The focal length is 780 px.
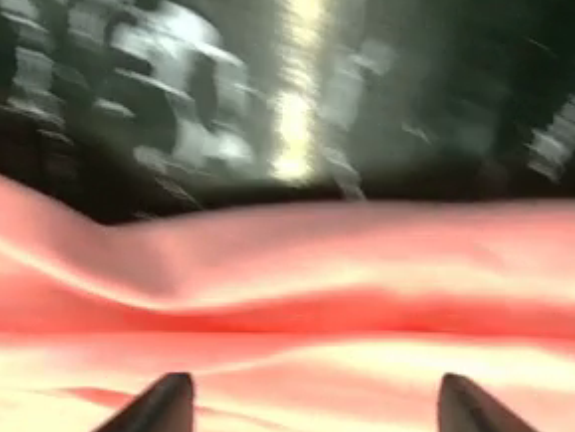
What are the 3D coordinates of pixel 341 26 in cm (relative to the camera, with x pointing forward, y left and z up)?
(17.7, -1.2, 4.1)

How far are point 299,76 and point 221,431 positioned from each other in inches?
4.71

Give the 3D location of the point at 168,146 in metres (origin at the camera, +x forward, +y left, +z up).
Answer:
(0.209, 0.031, 0.018)

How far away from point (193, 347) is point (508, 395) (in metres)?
0.086

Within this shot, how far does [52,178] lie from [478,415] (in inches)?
6.08

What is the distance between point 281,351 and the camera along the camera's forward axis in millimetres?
204

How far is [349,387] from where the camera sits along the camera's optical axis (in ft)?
0.683

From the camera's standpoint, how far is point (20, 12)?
8.13 inches

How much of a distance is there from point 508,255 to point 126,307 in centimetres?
10.8

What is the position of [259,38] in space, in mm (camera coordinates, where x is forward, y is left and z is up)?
(185, 6, 41)

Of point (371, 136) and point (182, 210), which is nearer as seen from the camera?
point (371, 136)

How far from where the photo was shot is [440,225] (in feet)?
0.596

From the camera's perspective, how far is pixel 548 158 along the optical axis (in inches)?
6.79

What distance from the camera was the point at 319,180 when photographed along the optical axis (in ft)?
0.647

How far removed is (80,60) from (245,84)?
0.151ft

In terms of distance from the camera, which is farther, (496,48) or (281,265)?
(281,265)

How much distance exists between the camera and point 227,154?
0.668 feet

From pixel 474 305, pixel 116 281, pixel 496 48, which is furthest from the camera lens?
pixel 116 281

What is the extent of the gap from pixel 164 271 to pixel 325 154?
55 millimetres

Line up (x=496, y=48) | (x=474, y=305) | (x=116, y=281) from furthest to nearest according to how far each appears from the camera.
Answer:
(x=116, y=281), (x=474, y=305), (x=496, y=48)

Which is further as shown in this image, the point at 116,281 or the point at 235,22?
the point at 116,281

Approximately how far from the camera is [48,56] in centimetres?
21.0

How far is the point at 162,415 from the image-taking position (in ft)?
0.400
